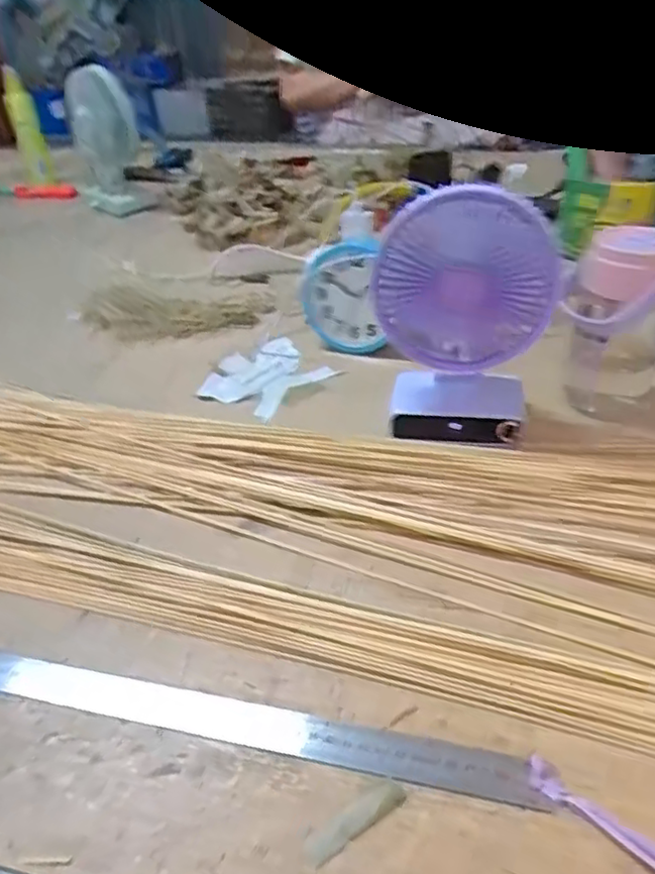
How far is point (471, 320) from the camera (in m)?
0.547
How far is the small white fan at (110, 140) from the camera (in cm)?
122.4
